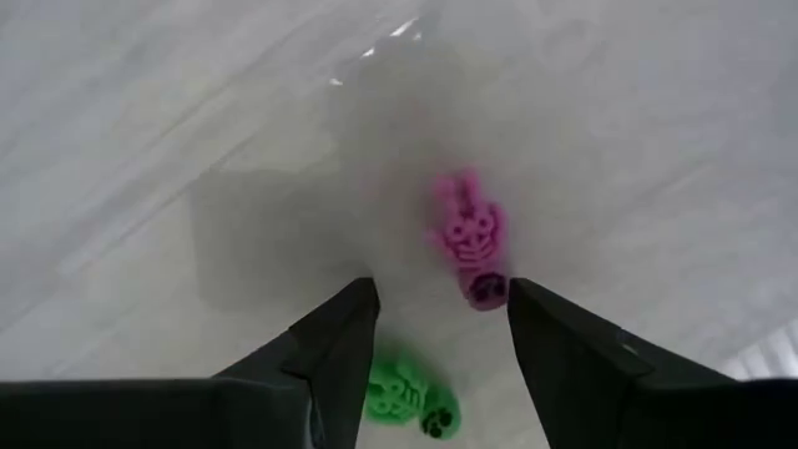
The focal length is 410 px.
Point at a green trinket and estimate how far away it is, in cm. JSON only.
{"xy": [409, 402], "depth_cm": 10.5}
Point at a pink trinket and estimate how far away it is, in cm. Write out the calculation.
Pixel: (471, 237)
Edges: (441, 178), (507, 294)
Apparent span = √((507 - 441)² + (294 - 178)²) = 133 px
Physical span ≈ 3.5 cm
Distance from the camera = focal length · physical span / apparent span = 410 · 3.5 / 133 = 10.8 cm
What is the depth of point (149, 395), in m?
0.04
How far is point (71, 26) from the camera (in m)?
0.08
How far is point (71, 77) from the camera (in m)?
0.09
